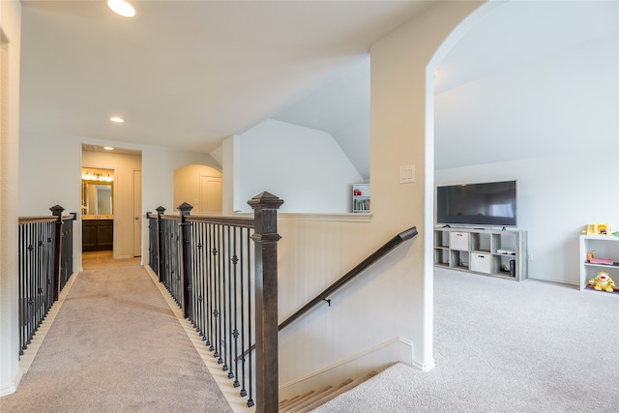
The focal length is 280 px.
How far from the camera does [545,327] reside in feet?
7.91

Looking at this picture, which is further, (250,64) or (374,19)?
(250,64)

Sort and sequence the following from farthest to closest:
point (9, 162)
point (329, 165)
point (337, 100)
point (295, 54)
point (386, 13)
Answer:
point (329, 165), point (337, 100), point (295, 54), point (386, 13), point (9, 162)

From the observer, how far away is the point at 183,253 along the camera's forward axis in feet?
8.44

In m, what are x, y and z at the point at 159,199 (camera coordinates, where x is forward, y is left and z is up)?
(5.29, 2.84, 0.13)

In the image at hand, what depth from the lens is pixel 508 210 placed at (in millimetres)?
4398

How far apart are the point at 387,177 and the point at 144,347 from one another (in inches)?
79.9

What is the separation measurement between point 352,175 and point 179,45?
16.3ft

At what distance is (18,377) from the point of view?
1508 mm

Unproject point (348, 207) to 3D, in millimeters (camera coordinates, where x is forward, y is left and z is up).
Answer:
(6523, -912, -23)

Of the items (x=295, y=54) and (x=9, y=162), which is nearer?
(x=9, y=162)

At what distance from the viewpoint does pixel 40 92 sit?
9.40ft

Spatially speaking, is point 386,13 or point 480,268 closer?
point 386,13

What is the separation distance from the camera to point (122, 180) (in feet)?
19.8

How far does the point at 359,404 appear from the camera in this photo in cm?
139

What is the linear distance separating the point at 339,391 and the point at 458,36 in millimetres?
2277

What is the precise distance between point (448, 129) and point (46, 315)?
18.1 feet

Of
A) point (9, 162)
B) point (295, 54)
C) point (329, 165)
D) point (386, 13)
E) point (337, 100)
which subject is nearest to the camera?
point (9, 162)

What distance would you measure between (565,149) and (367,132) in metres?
2.97

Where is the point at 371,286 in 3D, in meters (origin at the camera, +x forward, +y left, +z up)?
(2.01, -0.45, -0.57)

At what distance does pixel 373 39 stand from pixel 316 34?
0.41 metres

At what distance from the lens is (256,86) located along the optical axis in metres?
2.78

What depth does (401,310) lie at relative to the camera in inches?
70.5
